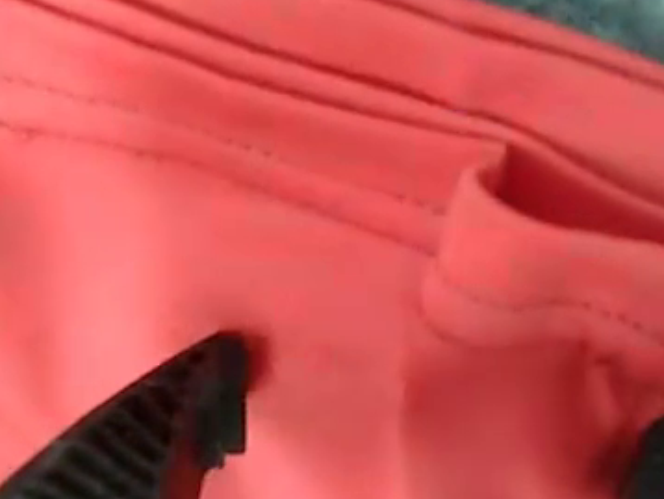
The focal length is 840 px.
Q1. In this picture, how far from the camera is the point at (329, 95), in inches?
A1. The camera is 4.4 in from the point at (329, 95).

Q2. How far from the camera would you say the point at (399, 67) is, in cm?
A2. It's about 10.9 cm away.

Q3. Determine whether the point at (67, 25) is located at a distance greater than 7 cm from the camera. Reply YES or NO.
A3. YES.

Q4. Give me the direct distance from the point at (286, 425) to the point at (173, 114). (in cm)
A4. Roughly 4.9 cm in a straight line.

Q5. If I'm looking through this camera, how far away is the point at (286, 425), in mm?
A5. I'd estimate 126 mm.

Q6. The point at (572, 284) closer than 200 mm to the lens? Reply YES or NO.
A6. YES.

